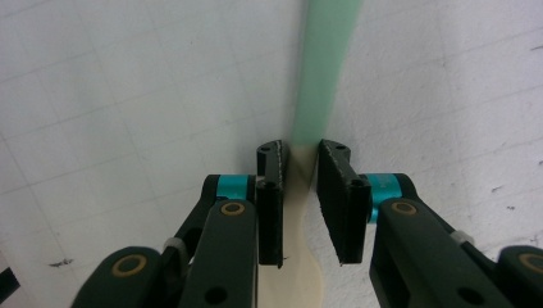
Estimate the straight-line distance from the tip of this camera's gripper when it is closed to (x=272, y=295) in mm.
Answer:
55

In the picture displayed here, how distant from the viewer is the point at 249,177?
0.077 meters

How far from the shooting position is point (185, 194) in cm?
11.0

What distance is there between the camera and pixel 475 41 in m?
0.096

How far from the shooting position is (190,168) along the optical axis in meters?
0.108

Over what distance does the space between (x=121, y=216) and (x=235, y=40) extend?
0.270 feet

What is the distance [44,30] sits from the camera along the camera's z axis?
0.319 feet

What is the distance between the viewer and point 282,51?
0.098 m

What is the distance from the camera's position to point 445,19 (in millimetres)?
94

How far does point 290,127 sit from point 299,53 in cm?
2.6

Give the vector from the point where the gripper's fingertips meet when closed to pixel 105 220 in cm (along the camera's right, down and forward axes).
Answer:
(-7.7, 2.1, 0.0)

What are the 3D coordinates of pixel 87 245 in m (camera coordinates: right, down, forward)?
(-0.077, 0.039, 0.116)

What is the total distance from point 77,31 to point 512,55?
153mm

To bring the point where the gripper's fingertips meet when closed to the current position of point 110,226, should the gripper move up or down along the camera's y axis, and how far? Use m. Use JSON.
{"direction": "down", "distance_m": 0.023}

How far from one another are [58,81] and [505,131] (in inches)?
6.52

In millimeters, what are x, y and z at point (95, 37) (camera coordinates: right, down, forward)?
(-62, -41, 97)

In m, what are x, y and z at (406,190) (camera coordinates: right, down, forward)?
(0.035, 0.010, 0.073)

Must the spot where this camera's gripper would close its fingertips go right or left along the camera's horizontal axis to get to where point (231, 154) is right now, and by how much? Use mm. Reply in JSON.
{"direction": "left", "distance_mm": 24}

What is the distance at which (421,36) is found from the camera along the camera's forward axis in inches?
3.77

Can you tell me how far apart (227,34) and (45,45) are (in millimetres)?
65

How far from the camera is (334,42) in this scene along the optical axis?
9.7cm
